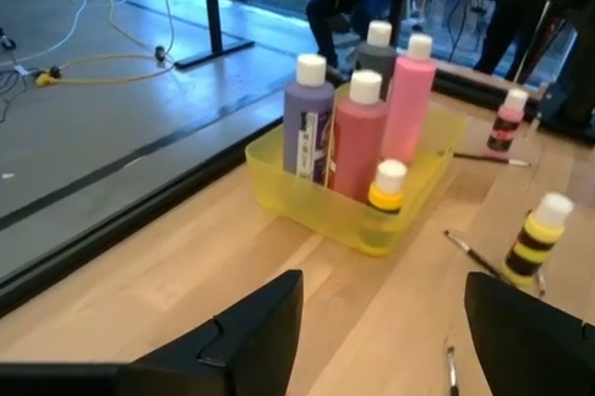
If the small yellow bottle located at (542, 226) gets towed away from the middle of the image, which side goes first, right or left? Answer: Right.
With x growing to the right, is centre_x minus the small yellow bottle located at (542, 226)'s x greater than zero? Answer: No.
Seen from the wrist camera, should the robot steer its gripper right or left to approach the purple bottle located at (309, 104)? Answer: Left.
